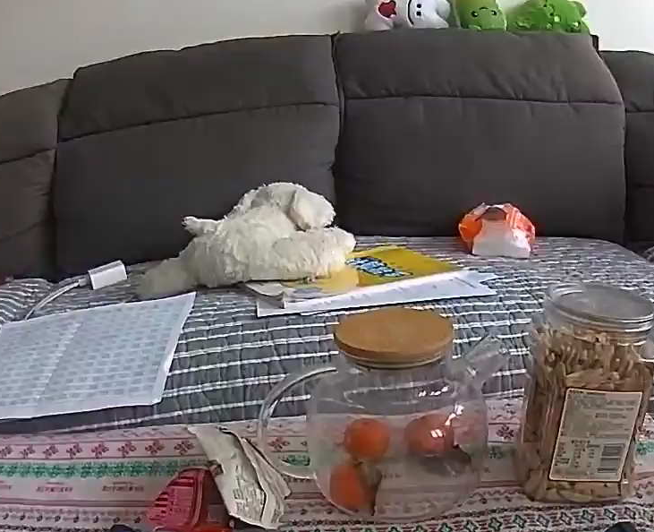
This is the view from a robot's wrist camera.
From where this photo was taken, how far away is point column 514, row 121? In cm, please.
About 96.6 cm

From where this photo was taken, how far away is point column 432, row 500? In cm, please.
About 34.7 cm

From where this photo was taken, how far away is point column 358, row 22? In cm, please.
About 115.2 cm

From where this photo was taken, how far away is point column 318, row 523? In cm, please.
About 35.1 cm

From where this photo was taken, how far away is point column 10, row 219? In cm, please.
About 98.4 cm

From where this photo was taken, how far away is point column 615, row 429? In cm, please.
About 32.5 cm

